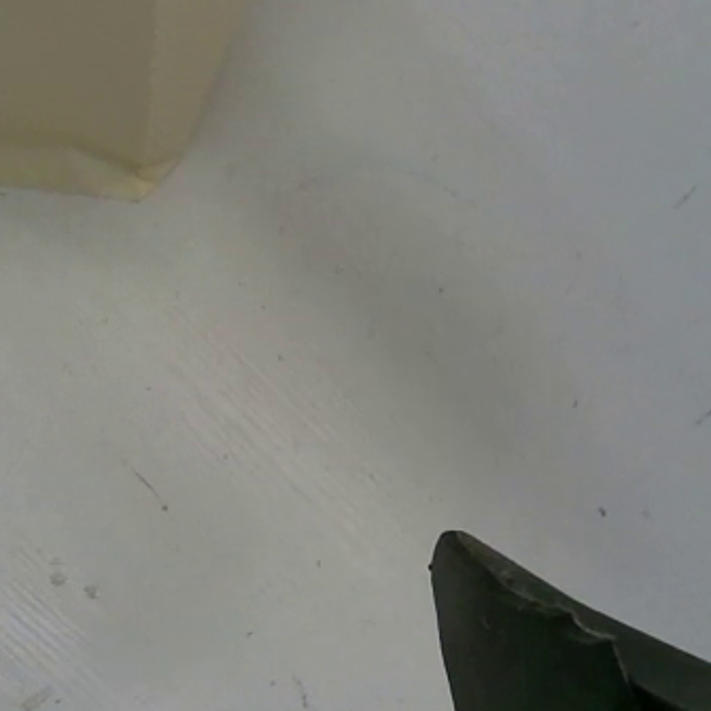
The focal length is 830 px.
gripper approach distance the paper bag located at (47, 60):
0.164 m
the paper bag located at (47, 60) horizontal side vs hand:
left
